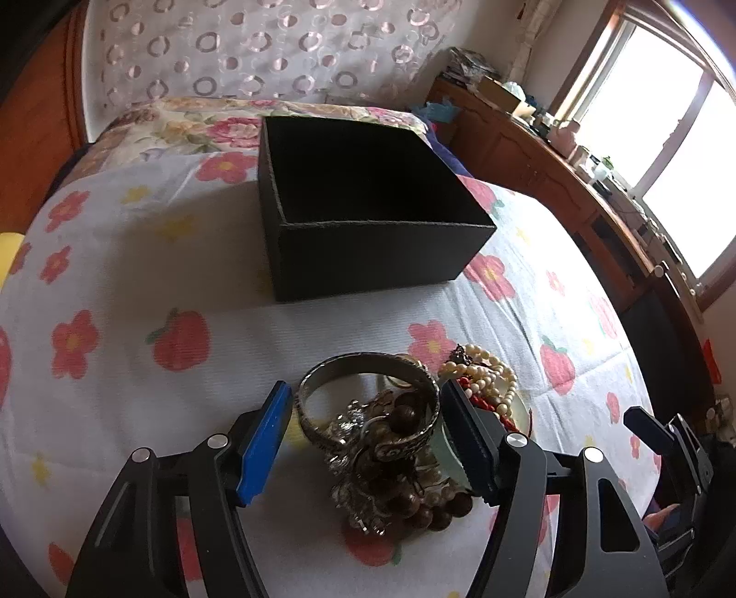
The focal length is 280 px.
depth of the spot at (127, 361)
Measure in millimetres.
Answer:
105 mm
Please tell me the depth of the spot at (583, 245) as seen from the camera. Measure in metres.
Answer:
0.988 m
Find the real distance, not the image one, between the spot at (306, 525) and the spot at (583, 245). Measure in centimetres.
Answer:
140.7 cm
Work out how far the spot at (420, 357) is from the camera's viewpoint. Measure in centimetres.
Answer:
15.9 cm
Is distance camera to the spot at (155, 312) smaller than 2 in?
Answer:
No
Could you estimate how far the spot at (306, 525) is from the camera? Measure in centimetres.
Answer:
9.6 cm
